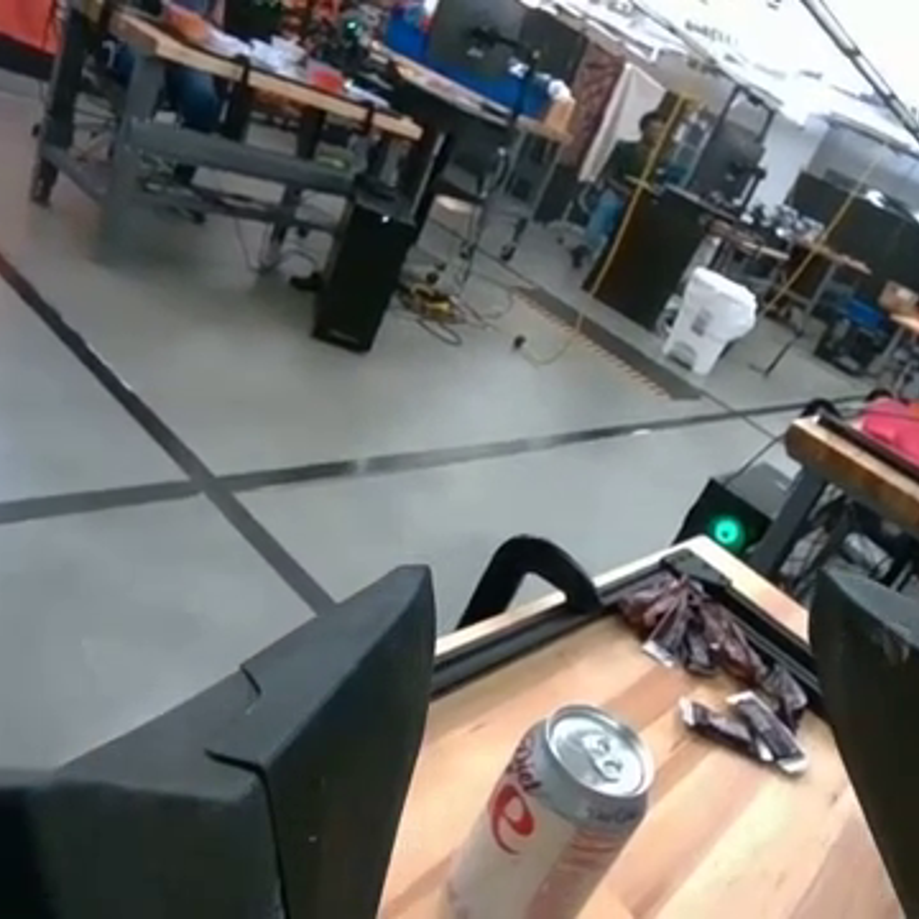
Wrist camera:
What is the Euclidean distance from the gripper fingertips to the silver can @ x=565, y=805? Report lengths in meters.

0.275 m.

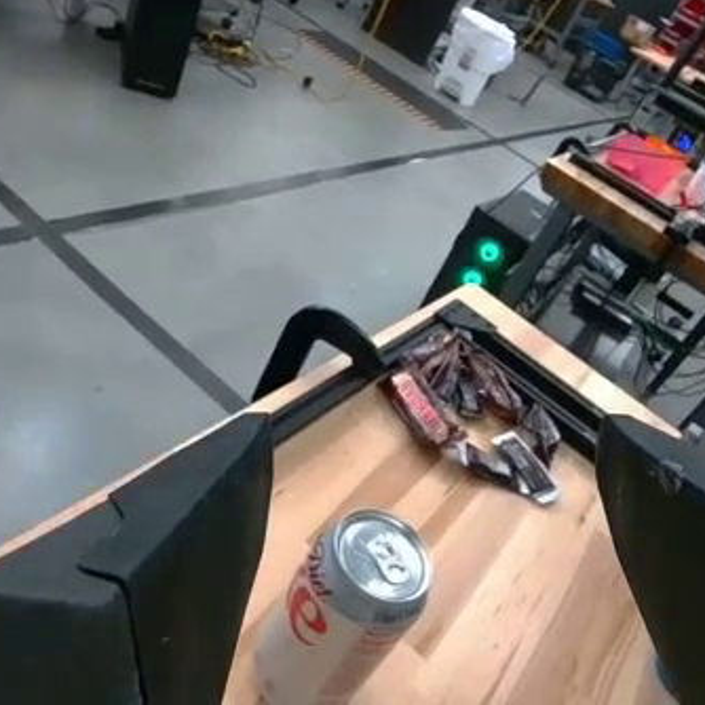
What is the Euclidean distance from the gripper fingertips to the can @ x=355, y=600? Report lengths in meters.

0.242 m.

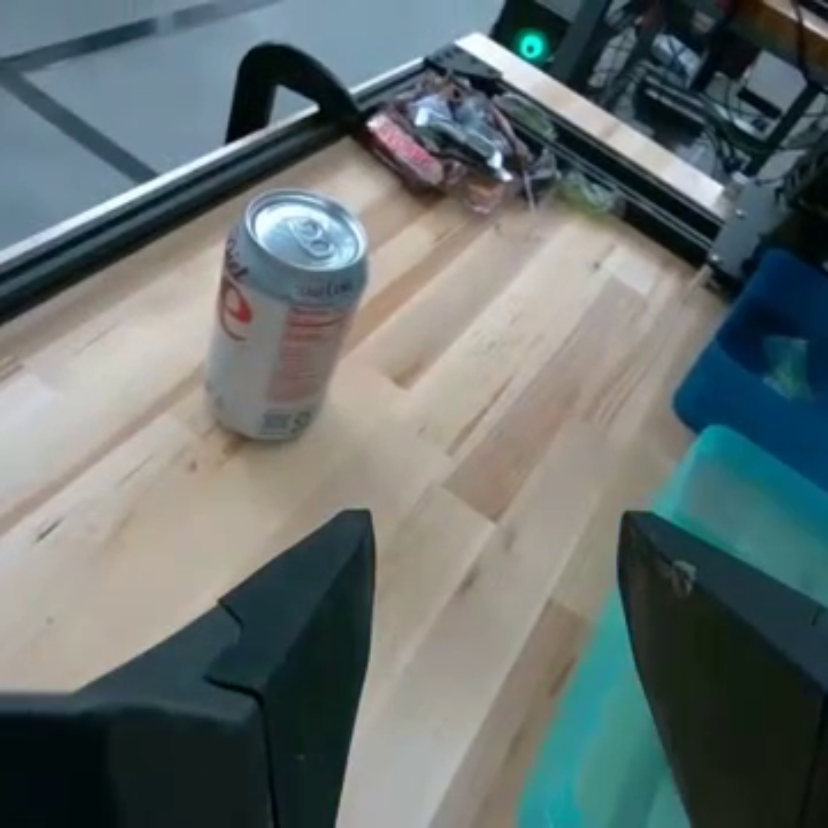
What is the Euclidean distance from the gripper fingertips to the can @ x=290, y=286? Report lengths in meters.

0.236 m.

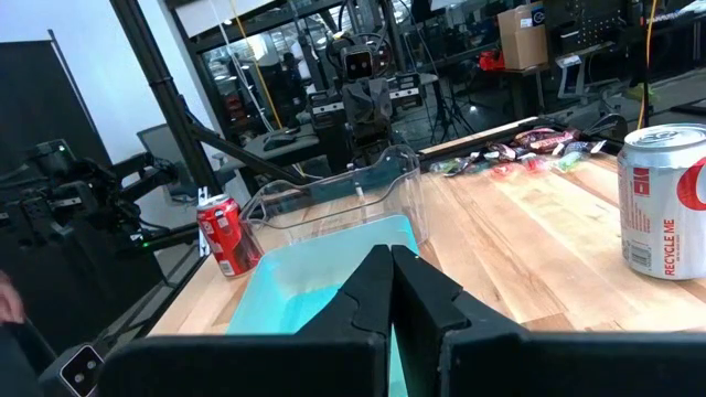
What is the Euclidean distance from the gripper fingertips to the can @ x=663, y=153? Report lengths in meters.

0.275 m.

